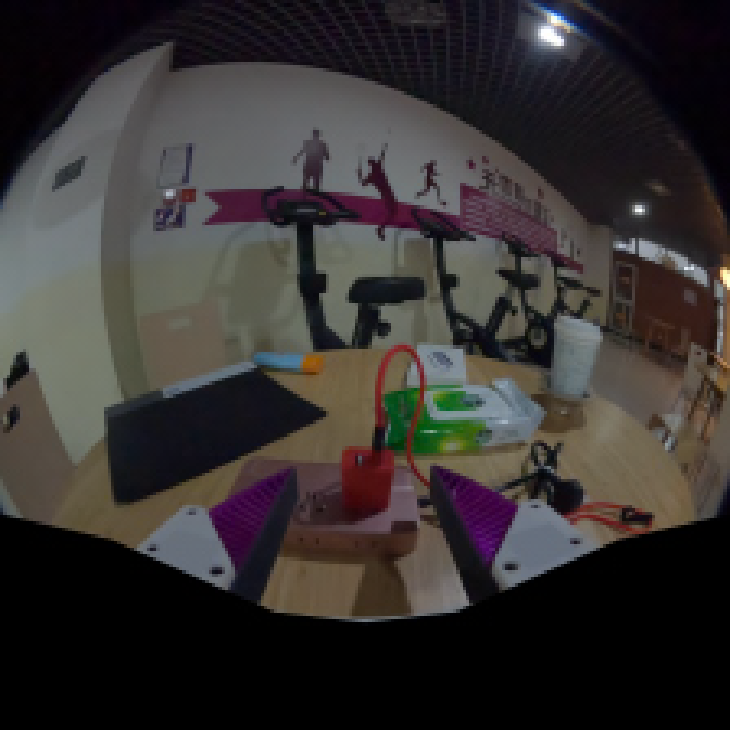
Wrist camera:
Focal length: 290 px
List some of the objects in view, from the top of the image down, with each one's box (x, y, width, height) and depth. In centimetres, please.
1. exercise bike: [261, 186, 163, 166]; 93.5 cm
2. exercise bike: [411, 209, 101, 153]; 193.8 cm
3. exercise bike: [486, 235, 68, 133]; 271.7 cm
4. exercise bike: [548, 251, 52, 72]; 327.6 cm
5. wooden chair: [140, 300, 88, 88]; 103.0 cm
6. white plastic cup: [551, 316, 52, 82]; 34.1 cm
7. white box: [407, 345, 59, 43]; 51.1 cm
8. black folder: [104, 368, 222, 134]; 28.8 cm
9. green wet wipes pack: [385, 378, 159, 75]; 32.6 cm
10. black cable: [495, 440, 69, 59]; 26.9 cm
11. red charger: [342, 446, 52, 69]; 19.0 cm

